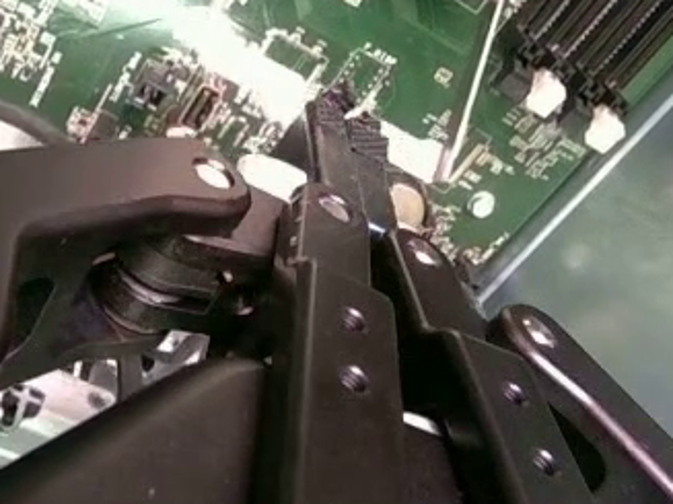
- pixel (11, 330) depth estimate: 7.3 cm.
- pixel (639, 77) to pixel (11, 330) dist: 19.2 cm.
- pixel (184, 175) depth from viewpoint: 10.9 cm.
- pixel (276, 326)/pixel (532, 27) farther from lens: Pixel (532, 27).
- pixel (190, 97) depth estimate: 20.2 cm.
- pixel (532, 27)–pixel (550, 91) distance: 1.8 cm.
